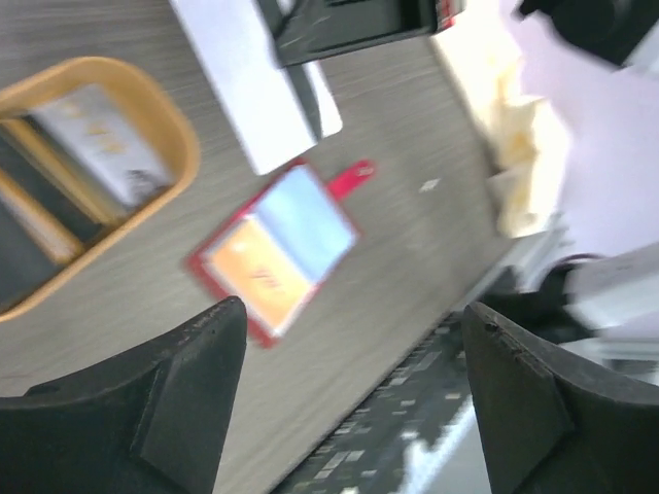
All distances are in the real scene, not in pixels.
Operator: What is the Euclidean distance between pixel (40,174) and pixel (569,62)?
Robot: 28 inches.
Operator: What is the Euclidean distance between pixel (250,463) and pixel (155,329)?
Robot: 5 inches.
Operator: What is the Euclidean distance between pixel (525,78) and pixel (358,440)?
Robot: 25 inches.
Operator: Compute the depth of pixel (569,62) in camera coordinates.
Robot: 26 inches.
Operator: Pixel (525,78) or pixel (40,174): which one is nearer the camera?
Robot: Pixel (40,174).
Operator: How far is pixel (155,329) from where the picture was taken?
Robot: 13 inches.
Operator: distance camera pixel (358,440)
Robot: 17 inches.
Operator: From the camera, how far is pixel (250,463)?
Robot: 15 inches.
